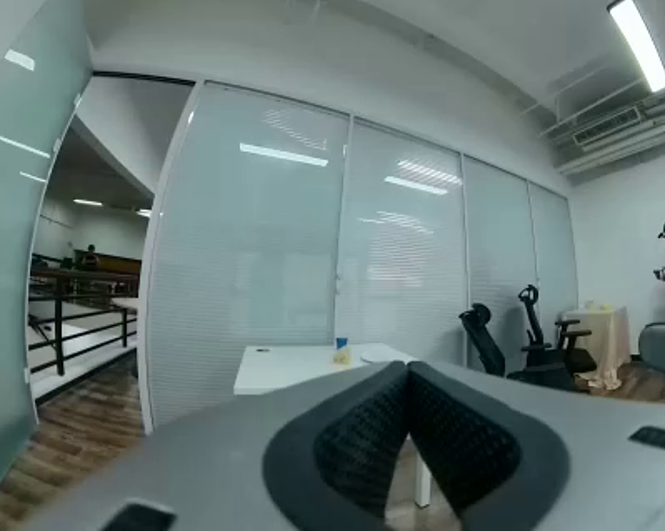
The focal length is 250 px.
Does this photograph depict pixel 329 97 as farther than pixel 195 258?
Yes

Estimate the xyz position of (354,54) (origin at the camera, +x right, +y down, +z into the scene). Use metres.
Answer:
(0.078, -1.743, 1.676)

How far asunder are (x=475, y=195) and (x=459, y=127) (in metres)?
0.704

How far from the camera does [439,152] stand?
1.839 meters

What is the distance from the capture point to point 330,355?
1244 millimetres

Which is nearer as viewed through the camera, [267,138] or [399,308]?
[267,138]

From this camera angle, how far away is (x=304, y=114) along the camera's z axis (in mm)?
1566

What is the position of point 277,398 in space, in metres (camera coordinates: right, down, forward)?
(-0.021, 0.047, 0.088)

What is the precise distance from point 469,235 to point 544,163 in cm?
196.7

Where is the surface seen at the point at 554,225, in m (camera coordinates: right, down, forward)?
(2.671, -0.438, 2.259)

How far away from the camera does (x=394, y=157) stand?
5.669 feet

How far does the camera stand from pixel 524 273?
6.633 feet

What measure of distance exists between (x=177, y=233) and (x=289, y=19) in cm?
185.2

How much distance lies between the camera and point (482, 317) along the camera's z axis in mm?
1526

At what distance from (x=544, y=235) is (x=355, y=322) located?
2.402 metres

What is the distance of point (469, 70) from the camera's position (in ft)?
6.640

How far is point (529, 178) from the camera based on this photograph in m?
2.160

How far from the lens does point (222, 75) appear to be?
1.420 metres

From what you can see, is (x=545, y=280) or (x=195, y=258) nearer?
(x=195, y=258)

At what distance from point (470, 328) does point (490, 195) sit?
4.388 feet

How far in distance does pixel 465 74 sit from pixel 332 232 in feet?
7.904
